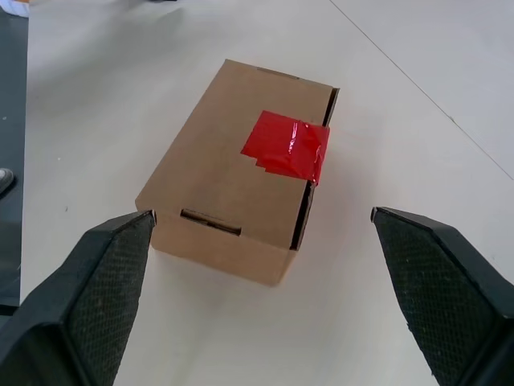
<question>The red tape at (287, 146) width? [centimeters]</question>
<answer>5.0</answer>
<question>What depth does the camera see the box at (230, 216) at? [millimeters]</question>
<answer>173</answer>
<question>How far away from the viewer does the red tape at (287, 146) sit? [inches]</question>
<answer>8.1</answer>
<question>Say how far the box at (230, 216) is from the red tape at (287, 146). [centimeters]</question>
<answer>6.4</answer>
